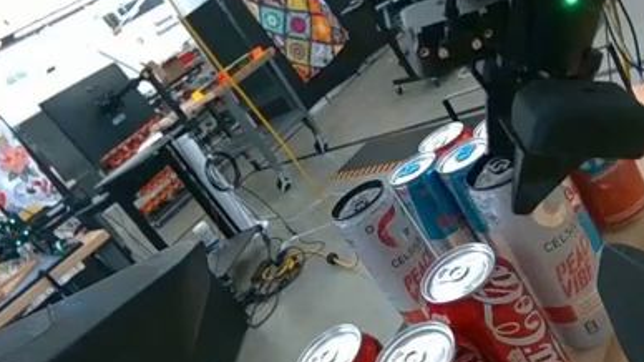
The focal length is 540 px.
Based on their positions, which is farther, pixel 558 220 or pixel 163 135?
pixel 163 135

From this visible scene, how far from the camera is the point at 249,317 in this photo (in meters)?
2.89

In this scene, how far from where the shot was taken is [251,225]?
3.71 m

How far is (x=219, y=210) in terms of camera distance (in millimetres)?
3613

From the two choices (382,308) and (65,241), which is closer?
(382,308)

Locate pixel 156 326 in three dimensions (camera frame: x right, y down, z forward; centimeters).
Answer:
(-2.6, 2.3, 8.7)

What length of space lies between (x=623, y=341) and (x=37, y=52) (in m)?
5.05

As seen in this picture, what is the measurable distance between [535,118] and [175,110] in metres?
3.32

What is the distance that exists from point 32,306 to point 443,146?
8.438 ft

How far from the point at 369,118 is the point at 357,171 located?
3.389 feet

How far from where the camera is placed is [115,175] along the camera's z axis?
313.2 centimetres

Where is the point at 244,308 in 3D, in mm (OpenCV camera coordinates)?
(-403, 671, 2892)

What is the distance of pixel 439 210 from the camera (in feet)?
1.64

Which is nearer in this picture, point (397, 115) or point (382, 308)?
point (382, 308)

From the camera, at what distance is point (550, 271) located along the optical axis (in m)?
0.37

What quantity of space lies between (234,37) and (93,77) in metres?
2.15

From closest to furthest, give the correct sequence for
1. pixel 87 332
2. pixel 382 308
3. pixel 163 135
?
1. pixel 87 332
2. pixel 382 308
3. pixel 163 135

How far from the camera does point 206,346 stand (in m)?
2.46

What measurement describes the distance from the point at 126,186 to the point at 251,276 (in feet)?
2.98

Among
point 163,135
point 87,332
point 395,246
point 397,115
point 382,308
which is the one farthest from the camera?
point 397,115

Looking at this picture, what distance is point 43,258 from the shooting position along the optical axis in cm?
281.9

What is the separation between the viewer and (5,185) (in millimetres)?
3869

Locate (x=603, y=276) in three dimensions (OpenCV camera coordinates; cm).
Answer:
(5.6, 1.9, 10.3)
